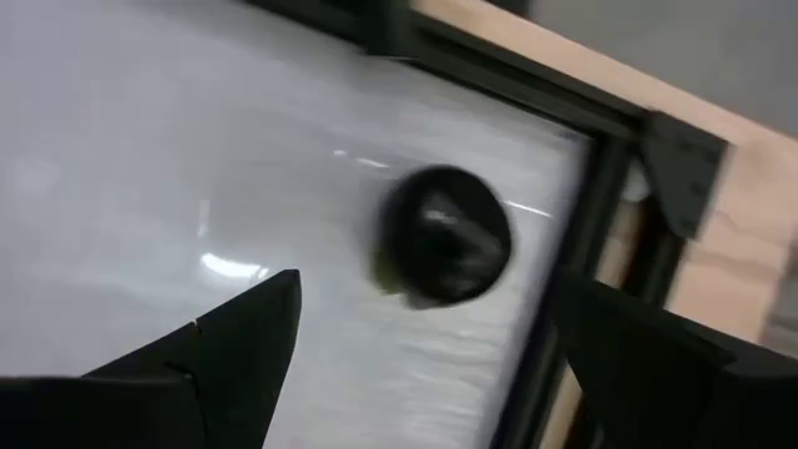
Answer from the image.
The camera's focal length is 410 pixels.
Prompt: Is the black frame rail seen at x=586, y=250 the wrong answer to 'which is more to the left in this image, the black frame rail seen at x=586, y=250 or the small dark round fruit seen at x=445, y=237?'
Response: Yes

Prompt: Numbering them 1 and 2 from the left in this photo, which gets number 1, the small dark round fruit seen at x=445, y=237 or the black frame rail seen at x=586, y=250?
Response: The small dark round fruit

